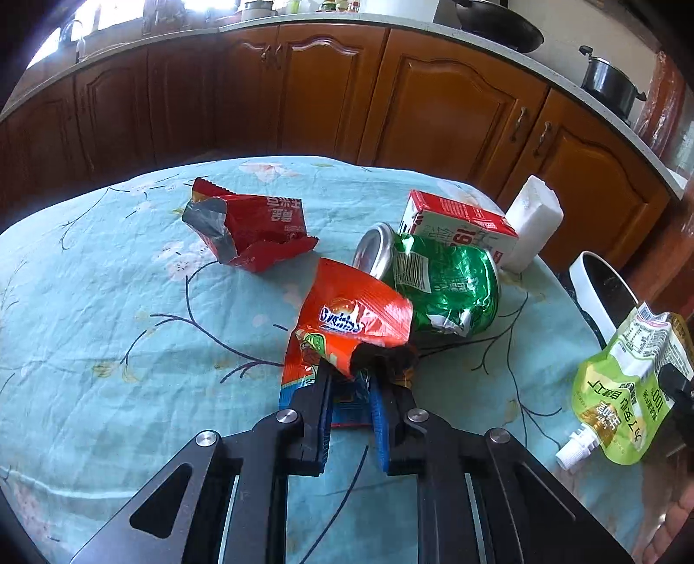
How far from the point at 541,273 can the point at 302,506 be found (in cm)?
30.6

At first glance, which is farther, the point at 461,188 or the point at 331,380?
the point at 461,188

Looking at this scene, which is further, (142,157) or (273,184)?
(142,157)

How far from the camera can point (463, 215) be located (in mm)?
196

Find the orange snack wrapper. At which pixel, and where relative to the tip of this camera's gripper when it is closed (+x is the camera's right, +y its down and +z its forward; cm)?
(347, 321), offset (-0.1, -2.5, -2.6)

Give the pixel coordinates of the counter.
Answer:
[108, 326]

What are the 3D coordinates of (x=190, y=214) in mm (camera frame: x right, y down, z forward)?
(-107, -54, 152)

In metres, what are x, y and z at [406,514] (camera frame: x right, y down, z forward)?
(0.028, 0.111, 0.104)

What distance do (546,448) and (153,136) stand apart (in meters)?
1.359

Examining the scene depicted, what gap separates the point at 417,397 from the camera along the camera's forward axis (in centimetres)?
14.8

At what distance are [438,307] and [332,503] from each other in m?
0.121

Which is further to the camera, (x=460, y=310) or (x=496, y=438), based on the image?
(x=460, y=310)

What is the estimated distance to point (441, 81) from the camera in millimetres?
553

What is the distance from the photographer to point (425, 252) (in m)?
0.183

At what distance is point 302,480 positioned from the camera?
4.31 inches

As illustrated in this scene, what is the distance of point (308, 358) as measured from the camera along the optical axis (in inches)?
4.64

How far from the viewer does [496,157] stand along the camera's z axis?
24.09 inches

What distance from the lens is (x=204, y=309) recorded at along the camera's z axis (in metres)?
0.157

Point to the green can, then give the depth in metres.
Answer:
(446,290), 0.162 metres

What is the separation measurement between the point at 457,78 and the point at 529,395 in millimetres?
780
